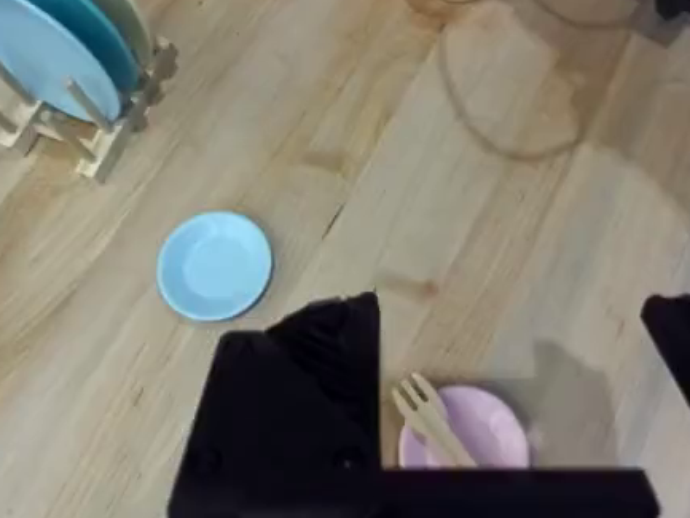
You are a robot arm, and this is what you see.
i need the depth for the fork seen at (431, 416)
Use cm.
approx. 35.6 cm

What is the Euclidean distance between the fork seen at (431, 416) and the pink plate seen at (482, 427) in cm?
approx. 3.5 cm

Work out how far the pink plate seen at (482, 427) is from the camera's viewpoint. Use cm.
approx. 36.1 cm

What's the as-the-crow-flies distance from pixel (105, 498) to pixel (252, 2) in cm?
approx. 38.9 cm

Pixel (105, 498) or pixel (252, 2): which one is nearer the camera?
pixel (105, 498)

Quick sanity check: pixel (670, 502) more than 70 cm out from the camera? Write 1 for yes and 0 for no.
0

